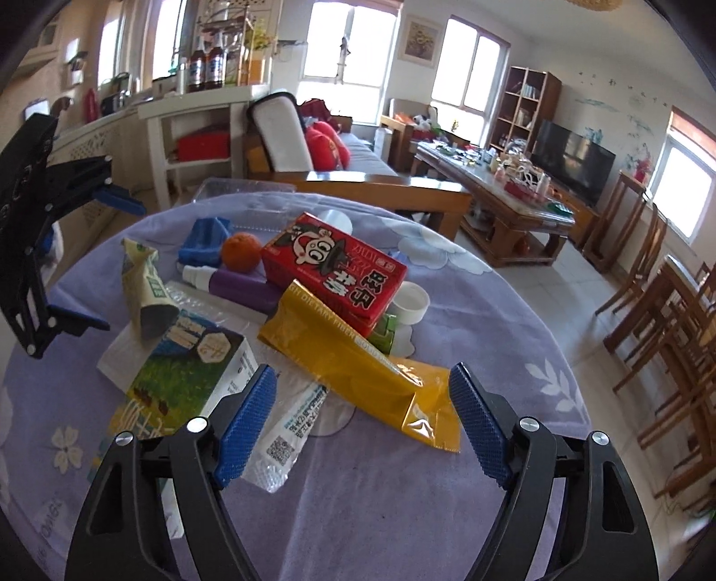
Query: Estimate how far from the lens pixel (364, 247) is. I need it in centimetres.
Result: Roughly 17.9 centimeters.
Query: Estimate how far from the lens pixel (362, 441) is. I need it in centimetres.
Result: Roughly 14.8 centimeters.
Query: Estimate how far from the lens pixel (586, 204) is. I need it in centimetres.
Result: Roughly 214.2 centimeters.
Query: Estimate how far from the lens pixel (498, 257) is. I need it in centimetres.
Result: Roughly 159.0 centimeters.
